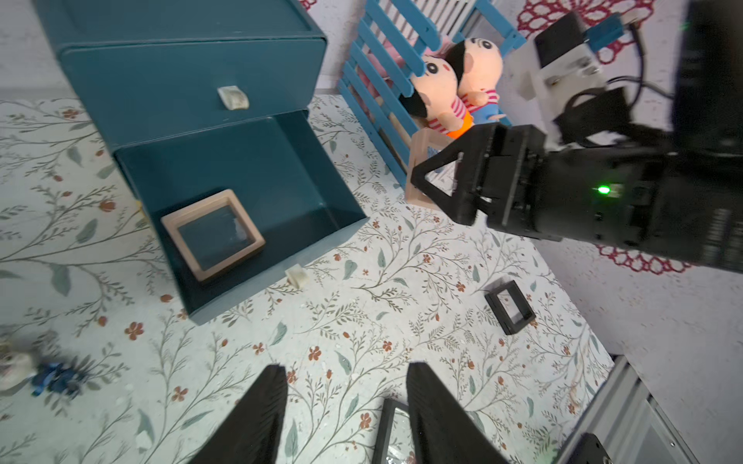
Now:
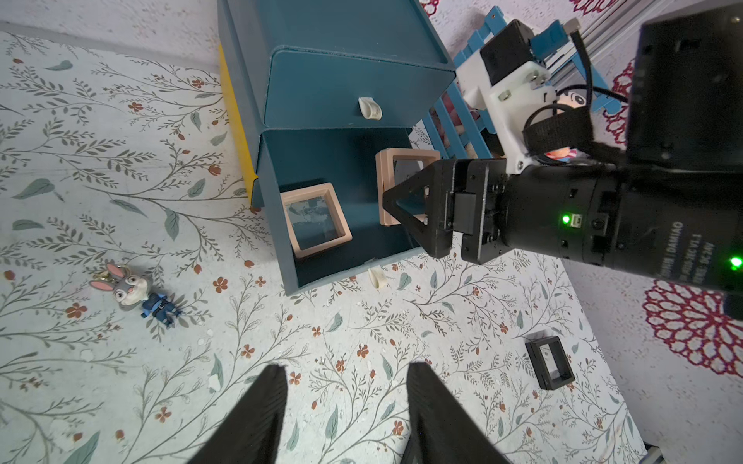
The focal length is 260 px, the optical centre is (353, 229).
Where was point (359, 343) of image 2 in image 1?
[309, 346]
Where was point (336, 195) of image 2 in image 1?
[238, 200]
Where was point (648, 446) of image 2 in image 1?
[614, 356]
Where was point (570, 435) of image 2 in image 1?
[540, 370]
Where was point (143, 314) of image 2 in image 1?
[34, 393]
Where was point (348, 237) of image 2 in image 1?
[260, 242]
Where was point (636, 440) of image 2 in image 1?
[602, 355]
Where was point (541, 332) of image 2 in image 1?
[499, 280]
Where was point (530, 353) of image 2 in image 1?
[490, 303]
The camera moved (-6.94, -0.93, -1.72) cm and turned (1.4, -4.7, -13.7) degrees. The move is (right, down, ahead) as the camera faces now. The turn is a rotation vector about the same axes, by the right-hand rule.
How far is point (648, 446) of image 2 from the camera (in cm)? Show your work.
Match in image 1: (614, 356)
Lens distortion: small, but non-square pixels can throw off triangulation
Depth by eye ≈ 52.6 cm
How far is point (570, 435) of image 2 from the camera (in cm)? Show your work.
Match in image 1: (540, 370)
Lens distortion: small, but non-square pixels can throw off triangulation
Depth by eye ≈ 43.9 cm
